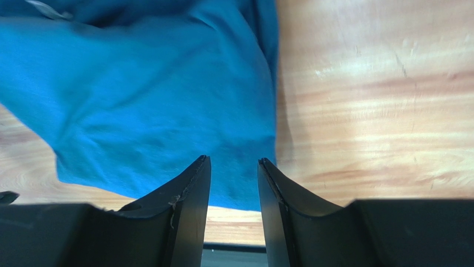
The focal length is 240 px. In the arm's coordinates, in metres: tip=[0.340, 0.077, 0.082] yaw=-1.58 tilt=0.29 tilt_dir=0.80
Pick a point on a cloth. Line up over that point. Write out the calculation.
Cloth: at (139, 81)
Going straight down, the gripper lands at: (245, 119)
Error right in the image ≈ -0.080 m
Error up in the image ≈ 0.026 m
Image right, in the arm's axes = (cos(yaw), sin(yaw)) = (cos(-1.58), sin(-1.58)) = (-0.009, -1.000)
Image up, in the arm's axes = (-sin(yaw), cos(yaw)) = (1.000, -0.009)
Move = error right × image right + error up × image up = -0.080 × (-0.009, -1.000) + 0.026 × (1.000, -0.009) = (0.027, 0.080) m
New position = tip + move = (0.340, 0.077) + (0.027, 0.080) = (0.367, 0.157) m
Length of the move = √(0.027² + 0.080²) = 0.084 m
Lined up before the move (within 0.02 m)? 0.084 ≥ 0.02, so no
